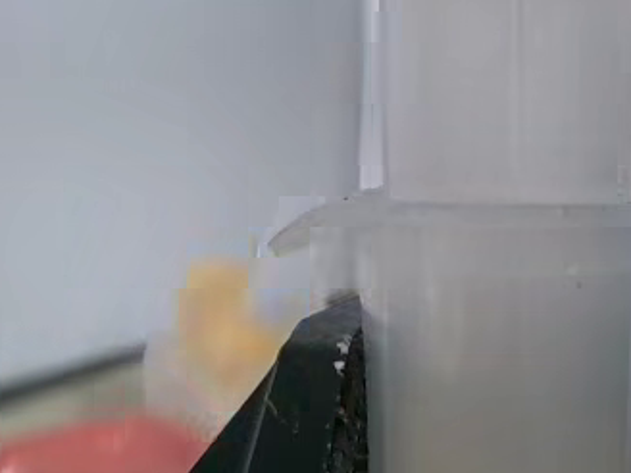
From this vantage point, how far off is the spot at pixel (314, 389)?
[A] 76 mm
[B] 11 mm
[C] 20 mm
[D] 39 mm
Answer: A
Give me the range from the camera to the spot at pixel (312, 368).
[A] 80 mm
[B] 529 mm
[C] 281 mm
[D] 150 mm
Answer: A
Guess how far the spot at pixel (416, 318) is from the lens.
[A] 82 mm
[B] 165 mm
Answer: A
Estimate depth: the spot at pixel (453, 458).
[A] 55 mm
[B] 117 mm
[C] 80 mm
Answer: C
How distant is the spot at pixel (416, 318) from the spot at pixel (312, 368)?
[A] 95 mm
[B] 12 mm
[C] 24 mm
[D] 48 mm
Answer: B
